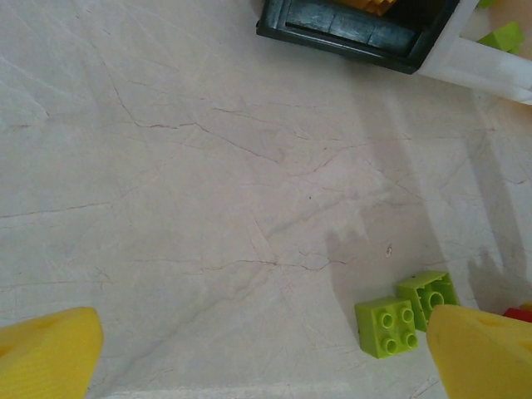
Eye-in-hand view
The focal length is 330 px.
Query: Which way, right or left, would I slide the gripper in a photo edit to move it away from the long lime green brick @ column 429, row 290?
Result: left
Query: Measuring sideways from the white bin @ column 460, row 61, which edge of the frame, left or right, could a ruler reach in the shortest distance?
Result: right
